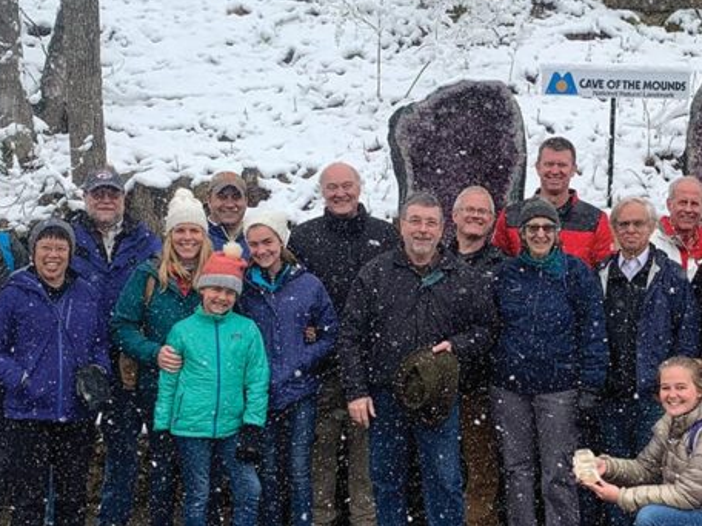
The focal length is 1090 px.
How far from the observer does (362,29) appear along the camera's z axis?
12876 millimetres

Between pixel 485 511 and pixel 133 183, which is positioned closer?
pixel 485 511

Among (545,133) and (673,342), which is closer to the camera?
(673,342)

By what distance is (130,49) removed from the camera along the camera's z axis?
43.8 feet

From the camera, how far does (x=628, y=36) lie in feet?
38.6

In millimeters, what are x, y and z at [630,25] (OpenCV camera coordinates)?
(3112, -2660, 11905)

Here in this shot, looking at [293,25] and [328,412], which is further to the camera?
[293,25]

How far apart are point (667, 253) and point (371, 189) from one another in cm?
529

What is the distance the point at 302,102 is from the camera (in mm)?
11970

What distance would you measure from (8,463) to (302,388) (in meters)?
1.40

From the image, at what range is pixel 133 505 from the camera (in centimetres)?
618

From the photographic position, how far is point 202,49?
1321cm

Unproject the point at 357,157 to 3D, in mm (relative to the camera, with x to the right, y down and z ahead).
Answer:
(76, -1052, 10960)

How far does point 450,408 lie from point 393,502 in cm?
59

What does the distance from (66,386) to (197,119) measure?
6.84 m

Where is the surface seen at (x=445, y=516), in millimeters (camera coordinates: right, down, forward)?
(457, 1217, 5268)

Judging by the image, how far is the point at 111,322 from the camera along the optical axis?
561 centimetres

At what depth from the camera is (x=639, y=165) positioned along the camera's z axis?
33.7ft

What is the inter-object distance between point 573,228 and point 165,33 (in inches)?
353

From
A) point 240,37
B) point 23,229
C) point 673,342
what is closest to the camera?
point 673,342

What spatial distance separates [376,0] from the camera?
42.3ft

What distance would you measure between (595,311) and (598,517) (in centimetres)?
118

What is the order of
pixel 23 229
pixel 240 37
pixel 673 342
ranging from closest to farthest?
pixel 673 342, pixel 23 229, pixel 240 37
